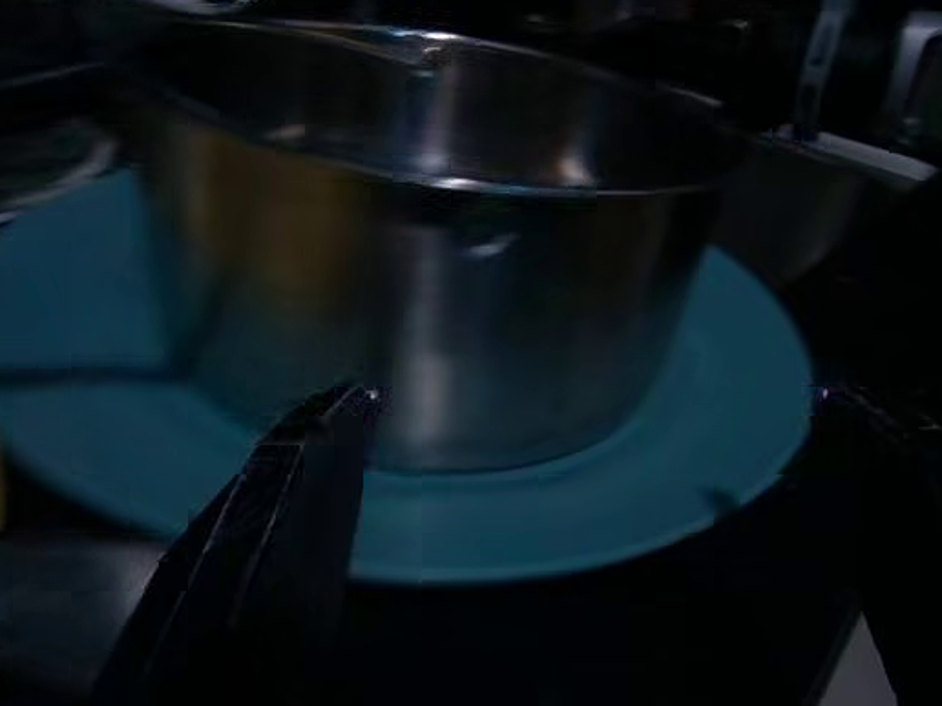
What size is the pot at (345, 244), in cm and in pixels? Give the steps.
True size ≈ 12.2 cm
Opposite edges: (153, 228), (691, 273)
Size in pixels = √((691 - 153)² + (273 - 228)²) = 540 px
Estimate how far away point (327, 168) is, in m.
0.13
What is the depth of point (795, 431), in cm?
18.5
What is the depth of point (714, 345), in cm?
22.5
